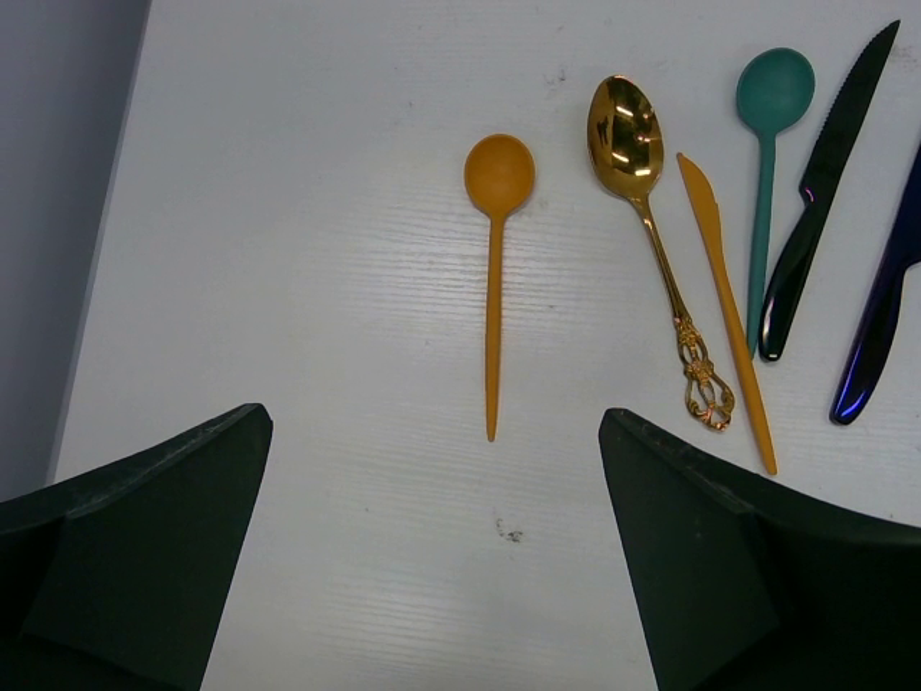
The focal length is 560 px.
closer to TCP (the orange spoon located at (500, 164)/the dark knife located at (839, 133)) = The orange spoon.
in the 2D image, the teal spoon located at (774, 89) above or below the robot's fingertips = Above.
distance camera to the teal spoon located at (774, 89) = 0.313 meters.
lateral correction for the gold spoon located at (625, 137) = Right.
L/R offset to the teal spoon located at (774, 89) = Right: 0.185 meters.
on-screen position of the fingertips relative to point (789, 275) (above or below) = Below.
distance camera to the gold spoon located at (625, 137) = 0.310 meters.
